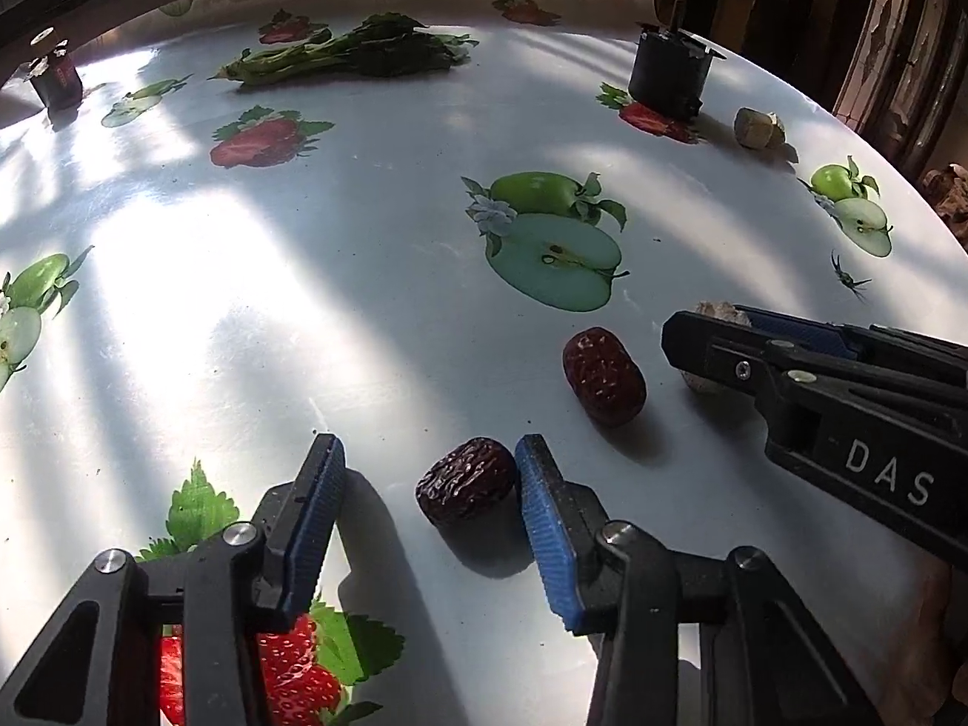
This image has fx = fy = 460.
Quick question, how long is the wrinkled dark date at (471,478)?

Approx. 27 mm.

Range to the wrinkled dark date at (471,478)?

Approx. 108 mm.

